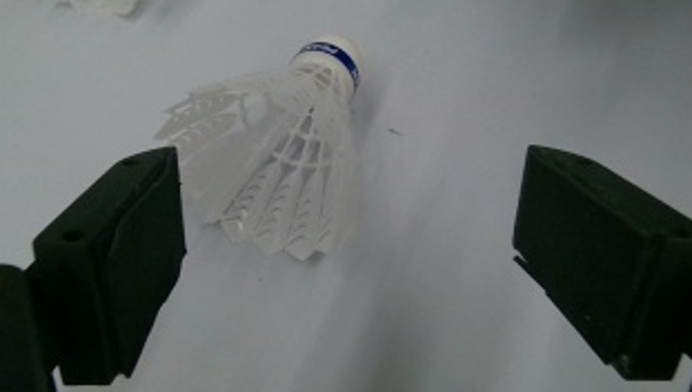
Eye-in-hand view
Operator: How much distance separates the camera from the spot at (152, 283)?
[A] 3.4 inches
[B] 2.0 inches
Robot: A
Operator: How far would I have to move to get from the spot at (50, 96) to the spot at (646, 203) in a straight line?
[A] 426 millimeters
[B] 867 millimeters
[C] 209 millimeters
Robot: C
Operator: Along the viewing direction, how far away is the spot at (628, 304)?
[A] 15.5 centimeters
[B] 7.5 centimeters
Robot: B
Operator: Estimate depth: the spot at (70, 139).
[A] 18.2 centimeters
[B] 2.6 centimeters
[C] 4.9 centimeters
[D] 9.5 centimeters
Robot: A
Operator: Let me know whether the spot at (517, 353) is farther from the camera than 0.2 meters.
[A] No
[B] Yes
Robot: A
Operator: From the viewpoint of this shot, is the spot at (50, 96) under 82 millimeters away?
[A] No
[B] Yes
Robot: A
